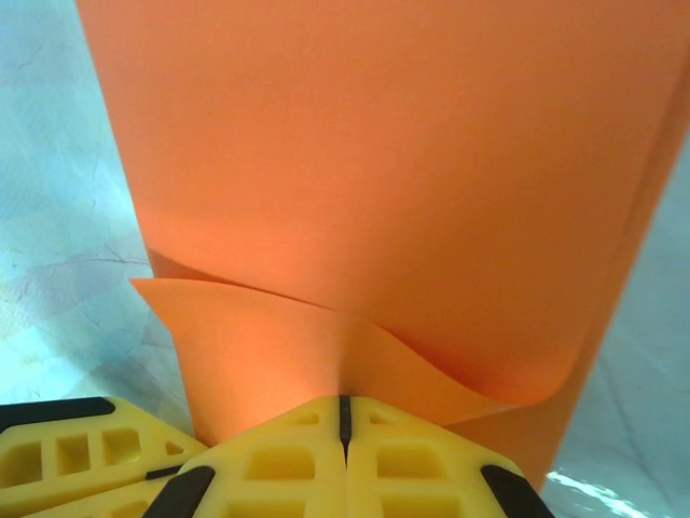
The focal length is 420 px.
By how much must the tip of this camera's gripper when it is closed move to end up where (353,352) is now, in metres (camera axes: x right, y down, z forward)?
(0.001, -0.017, -0.007)

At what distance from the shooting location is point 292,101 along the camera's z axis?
0.231 ft

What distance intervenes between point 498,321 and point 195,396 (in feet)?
0.315

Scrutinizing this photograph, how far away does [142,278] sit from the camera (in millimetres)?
115

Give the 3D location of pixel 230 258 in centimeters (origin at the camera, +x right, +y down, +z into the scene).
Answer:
(-2.4, 0.0, 9.4)

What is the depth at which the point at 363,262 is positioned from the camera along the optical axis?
0.076 m

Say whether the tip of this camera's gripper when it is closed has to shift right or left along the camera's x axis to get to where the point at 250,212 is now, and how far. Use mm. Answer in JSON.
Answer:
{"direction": "left", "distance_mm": 19}

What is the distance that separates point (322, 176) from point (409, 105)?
0.77 inches

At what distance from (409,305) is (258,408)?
0.193 feet

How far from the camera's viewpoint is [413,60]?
58mm

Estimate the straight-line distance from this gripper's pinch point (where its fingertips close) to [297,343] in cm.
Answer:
2.0

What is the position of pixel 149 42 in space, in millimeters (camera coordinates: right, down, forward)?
(-37, -42, 81)

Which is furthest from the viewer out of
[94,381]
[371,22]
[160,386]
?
[94,381]

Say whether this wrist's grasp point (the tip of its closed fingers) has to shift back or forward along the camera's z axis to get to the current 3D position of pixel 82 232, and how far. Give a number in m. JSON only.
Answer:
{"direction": "forward", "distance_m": 0.031}

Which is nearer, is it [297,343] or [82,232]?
[297,343]

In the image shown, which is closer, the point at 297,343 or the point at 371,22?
the point at 371,22

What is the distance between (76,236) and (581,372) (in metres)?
0.135

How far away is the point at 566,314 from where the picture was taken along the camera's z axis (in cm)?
6.1

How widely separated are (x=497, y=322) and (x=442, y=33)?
43 millimetres

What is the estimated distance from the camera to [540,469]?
2.92 inches

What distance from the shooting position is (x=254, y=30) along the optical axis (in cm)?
6.8

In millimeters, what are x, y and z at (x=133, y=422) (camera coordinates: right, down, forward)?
(-62, 49, 127)

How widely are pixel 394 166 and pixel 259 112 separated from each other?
1.06 inches

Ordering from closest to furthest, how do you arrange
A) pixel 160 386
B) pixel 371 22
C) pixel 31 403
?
1. pixel 371 22
2. pixel 31 403
3. pixel 160 386

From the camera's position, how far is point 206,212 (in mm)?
92

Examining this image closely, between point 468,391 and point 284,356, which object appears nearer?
point 468,391

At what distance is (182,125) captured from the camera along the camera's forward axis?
0.280 ft
